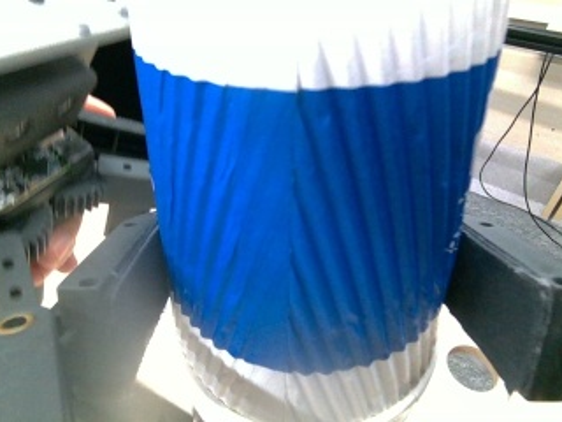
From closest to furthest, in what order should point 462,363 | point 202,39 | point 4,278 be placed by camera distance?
1. point 202,39
2. point 4,278
3. point 462,363

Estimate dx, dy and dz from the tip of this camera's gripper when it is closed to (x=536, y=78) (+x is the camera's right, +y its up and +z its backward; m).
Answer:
(0.853, 0.452, -1.190)

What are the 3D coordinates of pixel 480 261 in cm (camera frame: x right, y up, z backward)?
(4.1, -1.0, -7.9)

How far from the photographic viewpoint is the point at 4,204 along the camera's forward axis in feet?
0.376

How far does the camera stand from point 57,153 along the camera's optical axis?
0.134 m

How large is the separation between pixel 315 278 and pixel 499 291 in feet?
0.130

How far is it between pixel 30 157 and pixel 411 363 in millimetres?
133

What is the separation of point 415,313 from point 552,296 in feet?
0.072

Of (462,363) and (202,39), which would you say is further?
(462,363)

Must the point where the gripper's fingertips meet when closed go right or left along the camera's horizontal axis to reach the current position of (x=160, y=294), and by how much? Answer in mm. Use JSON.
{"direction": "left", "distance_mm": 31}

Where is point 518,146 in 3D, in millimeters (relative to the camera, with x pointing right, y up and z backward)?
(900, 243, -1467)

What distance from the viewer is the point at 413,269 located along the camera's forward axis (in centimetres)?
6.6

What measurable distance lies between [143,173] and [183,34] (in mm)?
110

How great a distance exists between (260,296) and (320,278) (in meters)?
0.010

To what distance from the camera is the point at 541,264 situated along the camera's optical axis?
0.071 metres

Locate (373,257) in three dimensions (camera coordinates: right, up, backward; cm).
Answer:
(1.5, -0.7, -6.1)

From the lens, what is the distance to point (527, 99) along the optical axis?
4.422 feet

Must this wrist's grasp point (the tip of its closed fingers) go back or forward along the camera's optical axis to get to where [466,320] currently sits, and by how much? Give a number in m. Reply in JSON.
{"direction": "back", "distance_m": 0.027}

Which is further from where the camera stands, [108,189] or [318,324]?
[108,189]

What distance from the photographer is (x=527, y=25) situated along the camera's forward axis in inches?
46.43

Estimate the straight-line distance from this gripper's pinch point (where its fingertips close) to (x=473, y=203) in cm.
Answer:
165.3

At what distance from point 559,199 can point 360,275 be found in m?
1.749

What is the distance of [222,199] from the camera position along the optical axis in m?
0.058

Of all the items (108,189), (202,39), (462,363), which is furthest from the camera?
(462,363)

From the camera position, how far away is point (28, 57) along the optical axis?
0.092 m

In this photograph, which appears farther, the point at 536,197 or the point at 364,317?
the point at 536,197

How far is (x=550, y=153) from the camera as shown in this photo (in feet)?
4.635
